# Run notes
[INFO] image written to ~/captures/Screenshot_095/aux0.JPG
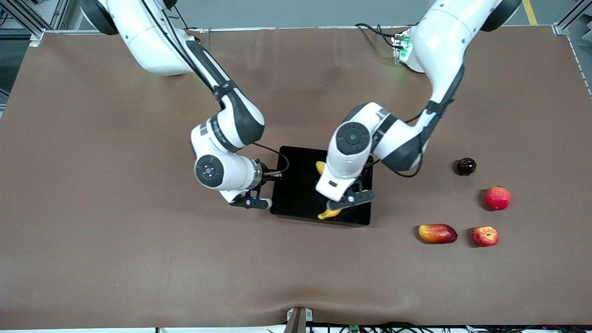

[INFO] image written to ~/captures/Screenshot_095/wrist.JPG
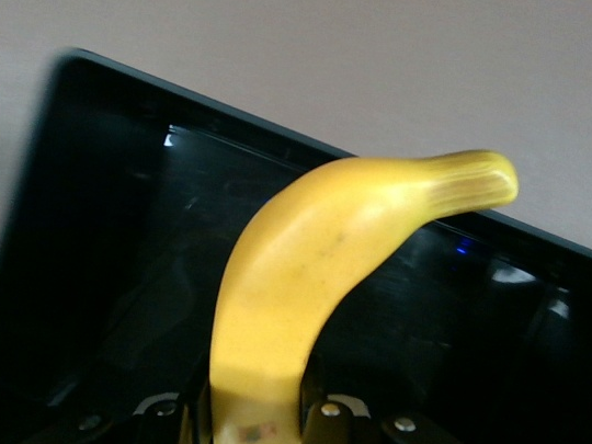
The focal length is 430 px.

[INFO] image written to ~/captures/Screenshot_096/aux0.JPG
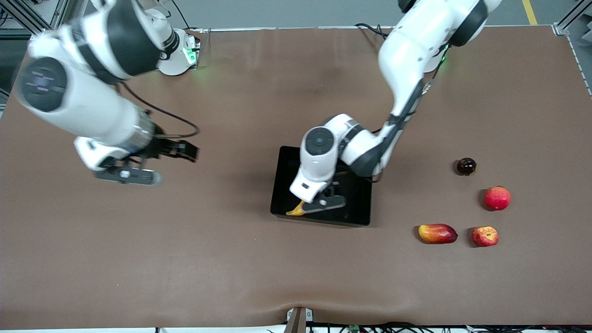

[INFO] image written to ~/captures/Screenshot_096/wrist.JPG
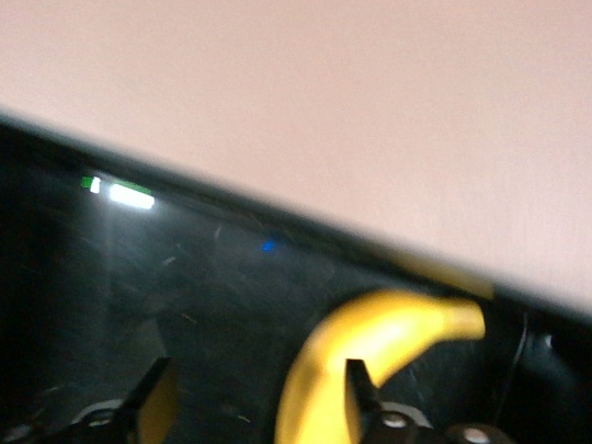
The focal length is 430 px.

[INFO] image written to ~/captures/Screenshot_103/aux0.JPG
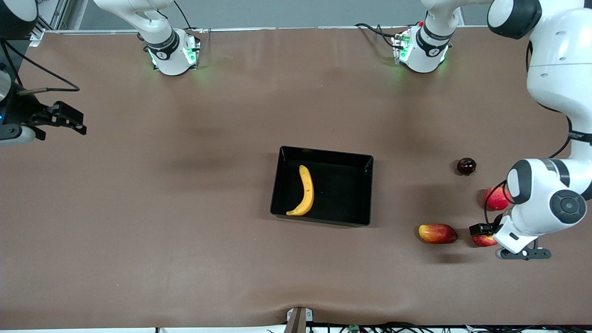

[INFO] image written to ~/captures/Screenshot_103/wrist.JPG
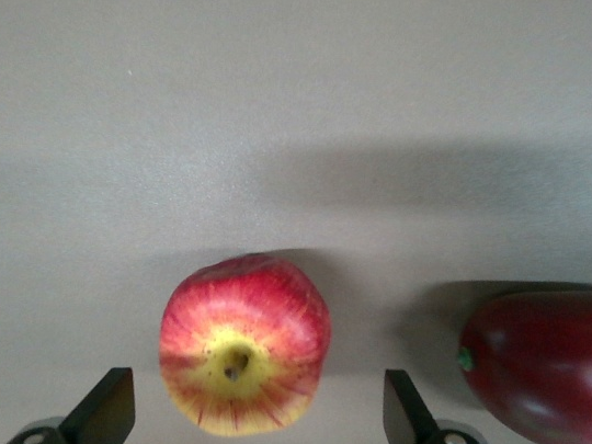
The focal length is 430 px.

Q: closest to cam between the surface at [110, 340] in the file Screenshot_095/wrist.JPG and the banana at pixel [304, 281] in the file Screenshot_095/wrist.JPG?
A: banana at pixel [304, 281] in the file Screenshot_095/wrist.JPG
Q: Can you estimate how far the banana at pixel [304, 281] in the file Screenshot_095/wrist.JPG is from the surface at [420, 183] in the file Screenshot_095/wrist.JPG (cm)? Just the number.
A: 4
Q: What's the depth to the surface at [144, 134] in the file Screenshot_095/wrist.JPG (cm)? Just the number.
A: 27
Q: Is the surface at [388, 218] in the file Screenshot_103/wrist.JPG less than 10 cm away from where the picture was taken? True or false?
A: False.
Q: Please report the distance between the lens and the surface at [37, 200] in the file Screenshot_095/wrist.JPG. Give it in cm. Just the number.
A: 20
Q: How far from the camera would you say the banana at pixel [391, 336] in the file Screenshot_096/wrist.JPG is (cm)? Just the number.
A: 21
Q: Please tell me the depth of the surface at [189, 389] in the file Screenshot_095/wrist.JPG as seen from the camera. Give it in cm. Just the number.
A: 13
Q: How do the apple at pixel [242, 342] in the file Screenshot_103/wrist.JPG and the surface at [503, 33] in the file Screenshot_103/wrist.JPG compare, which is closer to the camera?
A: apple at pixel [242, 342] in the file Screenshot_103/wrist.JPG
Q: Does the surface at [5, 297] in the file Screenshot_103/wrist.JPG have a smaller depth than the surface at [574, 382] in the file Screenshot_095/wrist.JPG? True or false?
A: True.
